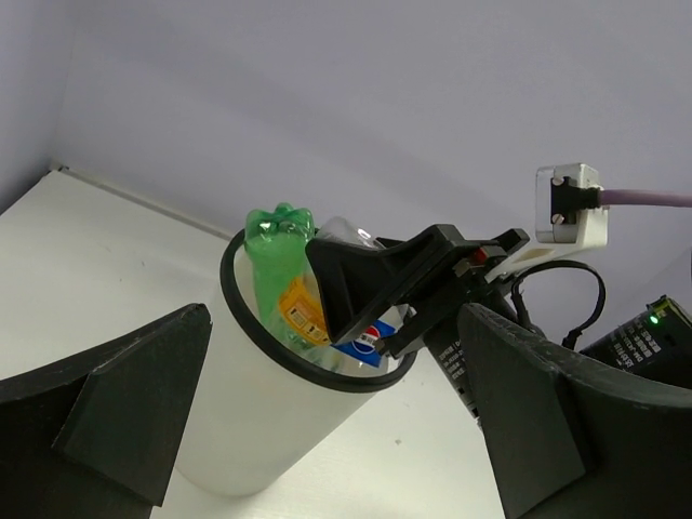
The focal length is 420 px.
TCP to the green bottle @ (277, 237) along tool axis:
151 millimeters
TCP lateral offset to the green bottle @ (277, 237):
Left: 51 millimeters
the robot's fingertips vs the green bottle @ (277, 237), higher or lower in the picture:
Lower
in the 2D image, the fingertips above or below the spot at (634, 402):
Above
